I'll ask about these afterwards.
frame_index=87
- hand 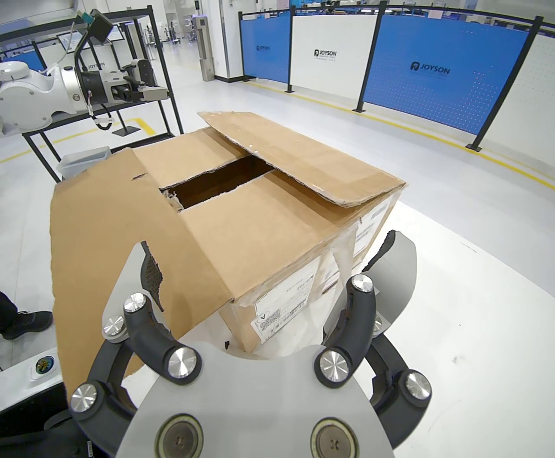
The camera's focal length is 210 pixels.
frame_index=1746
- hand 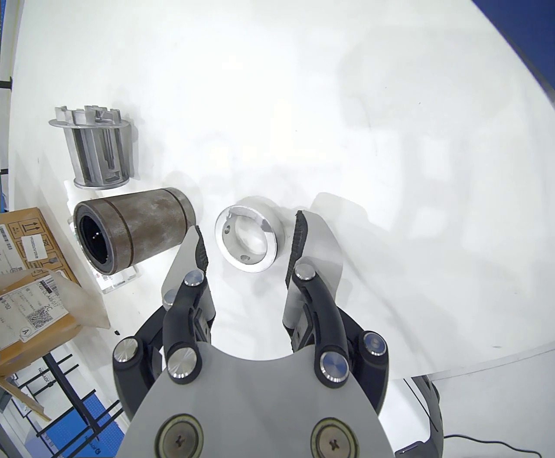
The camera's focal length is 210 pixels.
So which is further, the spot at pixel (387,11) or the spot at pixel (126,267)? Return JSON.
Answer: {"result": "spot at pixel (126,267)"}
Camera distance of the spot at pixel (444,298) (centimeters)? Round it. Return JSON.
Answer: {"result_cm": 11}
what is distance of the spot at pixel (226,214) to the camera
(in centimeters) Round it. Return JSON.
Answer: {"result_cm": 14}
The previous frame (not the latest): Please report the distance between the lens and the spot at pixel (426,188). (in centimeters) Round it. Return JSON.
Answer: {"result_cm": 155}
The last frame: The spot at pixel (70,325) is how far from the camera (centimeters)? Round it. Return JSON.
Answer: {"result_cm": 34}
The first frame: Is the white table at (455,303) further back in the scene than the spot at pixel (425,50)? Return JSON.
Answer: {"result": false}
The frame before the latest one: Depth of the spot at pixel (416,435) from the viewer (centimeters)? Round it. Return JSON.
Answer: {"result_cm": 19}
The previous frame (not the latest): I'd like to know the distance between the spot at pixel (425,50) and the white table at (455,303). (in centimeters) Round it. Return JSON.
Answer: {"result_cm": 296}
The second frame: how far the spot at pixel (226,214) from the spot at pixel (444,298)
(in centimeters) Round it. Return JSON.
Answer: {"result_cm": 14}
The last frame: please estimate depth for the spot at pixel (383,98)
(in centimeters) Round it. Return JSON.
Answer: {"result_cm": 10}
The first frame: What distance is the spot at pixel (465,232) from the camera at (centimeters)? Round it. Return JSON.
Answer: {"result_cm": 123}
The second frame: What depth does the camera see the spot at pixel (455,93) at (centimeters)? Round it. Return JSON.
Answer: {"result_cm": 8}
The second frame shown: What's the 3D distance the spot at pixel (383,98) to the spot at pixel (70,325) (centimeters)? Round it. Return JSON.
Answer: {"result_cm": 51}
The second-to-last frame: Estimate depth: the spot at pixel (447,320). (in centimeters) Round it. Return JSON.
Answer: {"result_cm": 28}
